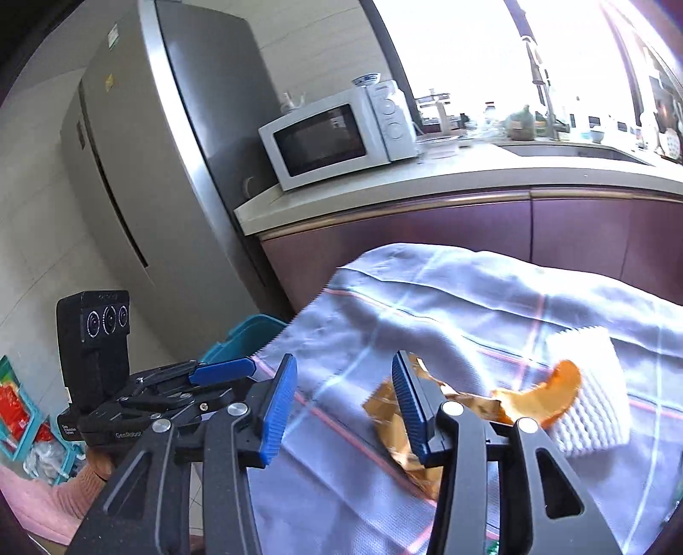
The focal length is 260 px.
**Question:** Say which is nearer to the lens: the grey fridge at pixel column 149, row 170 or the golden wrapper at pixel column 386, row 422. Reply in plain English.
**Answer:** The golden wrapper is closer.

**Question:** From the camera's viewpoint, is the surface at column 233, row 343 closer in than the peel at pixel column 547, row 397? True or false?
**Answer:** false

**Question:** Distance, the surface at column 347, row 164 to the surface at column 259, row 278, in cm? Reply in plain English.
**Answer:** I'd say 44.8 centimeters.

**Question:** Can you tell how far the surface at column 259, row 278 is from the camera, in cm? Reply in plain English.
**Answer:** About 80.7 centimeters.

